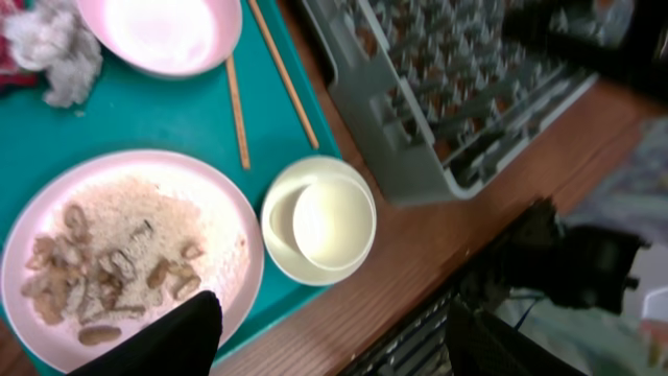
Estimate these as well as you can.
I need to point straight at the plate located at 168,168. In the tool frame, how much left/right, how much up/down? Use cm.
14.2 to the left, 4.0 down
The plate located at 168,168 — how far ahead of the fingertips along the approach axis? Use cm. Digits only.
19.7
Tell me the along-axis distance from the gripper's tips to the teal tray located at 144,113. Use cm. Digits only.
22.4
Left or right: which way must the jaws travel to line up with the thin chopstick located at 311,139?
left
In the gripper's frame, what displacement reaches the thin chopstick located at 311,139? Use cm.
2.5 to the left, 4.1 down, 28.0 forward
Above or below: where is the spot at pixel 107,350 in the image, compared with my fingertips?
below
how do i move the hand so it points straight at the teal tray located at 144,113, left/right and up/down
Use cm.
16.7 to the left, 0.1 up
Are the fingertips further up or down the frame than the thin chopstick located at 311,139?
down
